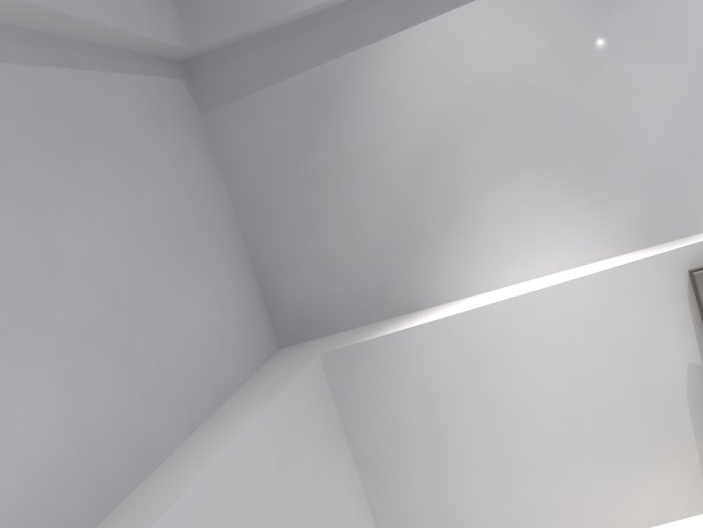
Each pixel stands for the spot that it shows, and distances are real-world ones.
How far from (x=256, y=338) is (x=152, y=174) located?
2.34ft

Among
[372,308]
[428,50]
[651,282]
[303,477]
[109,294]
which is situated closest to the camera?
[109,294]

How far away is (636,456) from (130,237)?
1764 millimetres

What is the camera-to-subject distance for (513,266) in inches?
109

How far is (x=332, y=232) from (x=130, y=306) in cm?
99

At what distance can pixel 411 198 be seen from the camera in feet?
9.19

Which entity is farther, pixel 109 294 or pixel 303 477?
pixel 303 477

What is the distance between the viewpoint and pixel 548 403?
2624 mm

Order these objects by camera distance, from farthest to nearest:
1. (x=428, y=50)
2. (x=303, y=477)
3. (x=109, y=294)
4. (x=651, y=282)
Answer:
(x=428, y=50), (x=651, y=282), (x=303, y=477), (x=109, y=294)

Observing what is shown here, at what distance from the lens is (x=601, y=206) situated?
8.80 ft

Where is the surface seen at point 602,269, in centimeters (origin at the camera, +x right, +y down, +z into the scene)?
(82, 2, 256)

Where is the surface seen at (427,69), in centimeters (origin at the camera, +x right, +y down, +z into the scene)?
(26, -66, 272)

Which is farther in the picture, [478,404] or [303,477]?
[478,404]

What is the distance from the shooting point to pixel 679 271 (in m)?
2.53

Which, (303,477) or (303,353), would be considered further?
(303,353)

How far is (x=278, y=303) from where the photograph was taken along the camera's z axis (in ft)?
9.71

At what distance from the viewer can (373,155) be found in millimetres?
2801

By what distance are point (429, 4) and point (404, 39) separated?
14cm

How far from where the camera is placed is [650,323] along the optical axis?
2.56 metres

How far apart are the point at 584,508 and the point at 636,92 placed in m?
1.40

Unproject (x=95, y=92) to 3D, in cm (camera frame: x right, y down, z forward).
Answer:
(-69, -47, 219)

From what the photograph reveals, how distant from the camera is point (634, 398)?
260 cm

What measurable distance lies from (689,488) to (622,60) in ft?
4.73
